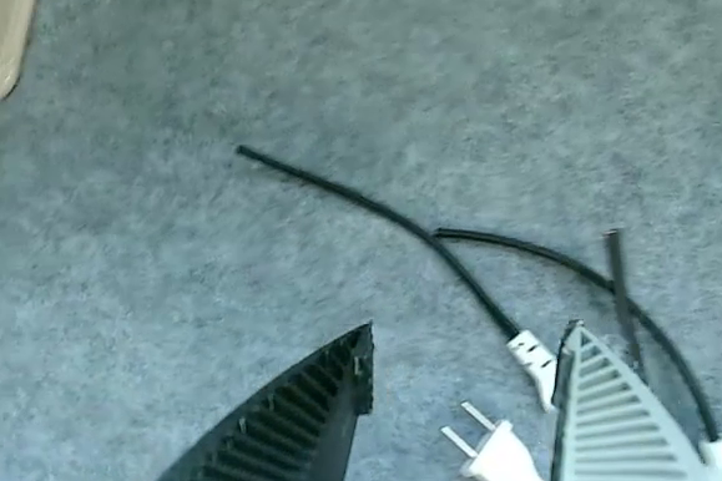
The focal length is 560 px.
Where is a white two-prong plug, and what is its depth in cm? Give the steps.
Location: (499, 457)
Edge pixels: (479, 480), (529, 453)
Size in pixels = sqrt((529 - 479)**2 + (480 - 453)**2) = 57 px
Real size ~ 2.2 cm
Distance from the camera = focal length * real size / size in pixels = 560 * 2.2 / 57 = 21.6 cm
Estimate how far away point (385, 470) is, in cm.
22.7
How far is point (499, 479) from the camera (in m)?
0.208
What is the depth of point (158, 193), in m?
0.241
